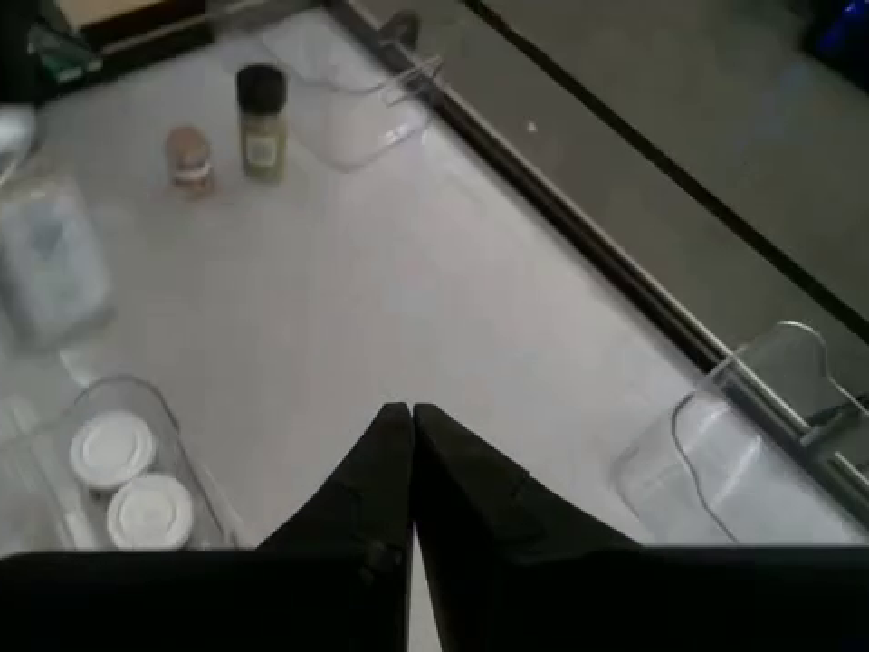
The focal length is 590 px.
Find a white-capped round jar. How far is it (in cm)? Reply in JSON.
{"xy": [151, 508], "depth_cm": 31.9}
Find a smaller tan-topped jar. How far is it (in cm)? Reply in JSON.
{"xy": [187, 143], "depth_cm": 53.5}
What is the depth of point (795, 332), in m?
0.44
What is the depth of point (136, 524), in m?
0.31
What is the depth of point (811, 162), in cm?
190.4
